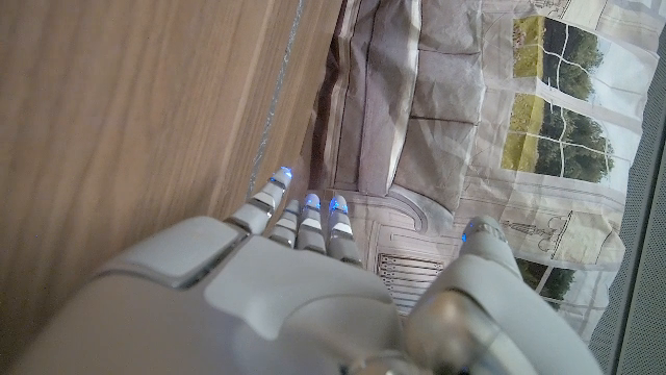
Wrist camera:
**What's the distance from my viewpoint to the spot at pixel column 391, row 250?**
The camera is 49.7 centimeters from the spot at pixel column 391, row 250.

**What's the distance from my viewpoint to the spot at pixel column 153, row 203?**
The camera is 14.4 centimeters from the spot at pixel column 153, row 203.

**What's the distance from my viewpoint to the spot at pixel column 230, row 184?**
The camera is 24.0 centimeters from the spot at pixel column 230, row 184.

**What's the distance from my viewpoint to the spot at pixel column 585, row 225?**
The camera is 50.9 centimeters from the spot at pixel column 585, row 225.

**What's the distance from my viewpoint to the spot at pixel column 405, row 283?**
The camera is 49.4 centimeters from the spot at pixel column 405, row 283.

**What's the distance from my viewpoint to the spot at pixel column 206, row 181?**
The camera is 19.5 centimeters from the spot at pixel column 206, row 181.

